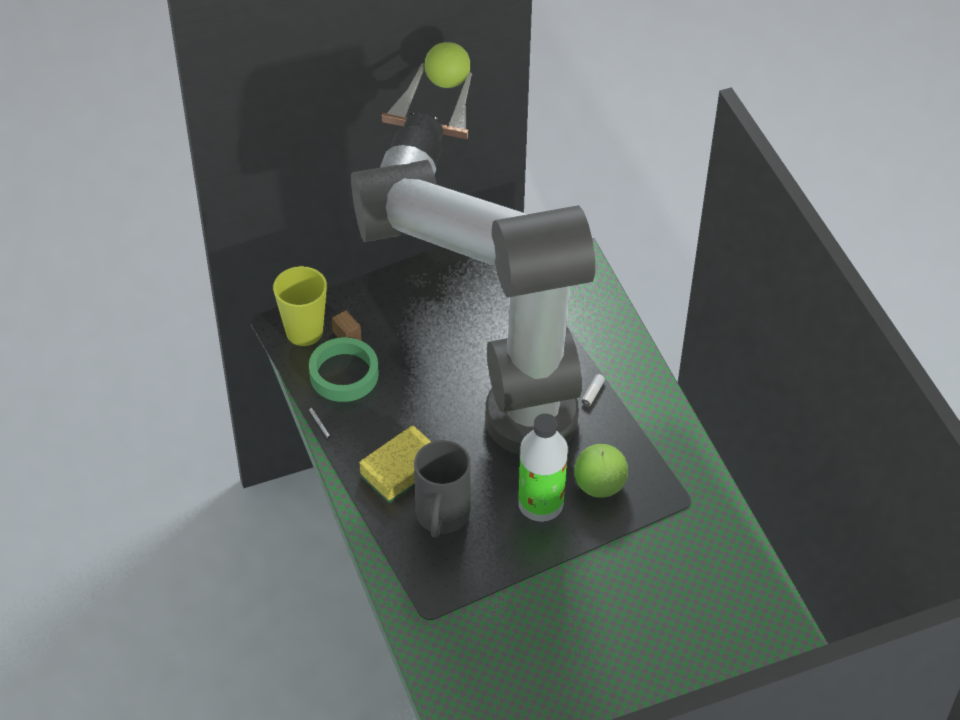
[request] Checking: how far is the block at (346, 326) from my camera right now (centimeters)? Round it.
[reply] 270
[request] Checking: how far is the mug at (442, 487) from my camera right now (centimeters)? Round it.
[reply] 244
[request] Checking: how far is the battery at (593, 390) from my camera right now (centimeters)? Round it.
[reply] 266
[request] Checking: how far is the sponge at (393, 464) from my camera right now (centimeters)? Round it.
[reply] 255
[request] Checking: how far is the spot at pixel (442, 44) from my camera right now (centimeters)? Round it.
[reply] 276
[request] Checking: how far is the spot at pixel (214, 475) from my camera right now (centimeters)? Round it.
[reply] 352
[request] depth from camera for the spot at pixel (225, 698)
[centimeters] Round it.
[reply] 323
[request] From where this photo was taken, how far away is the spot at pixel (199, 624) (centimeters)? Round it.
[reply] 332
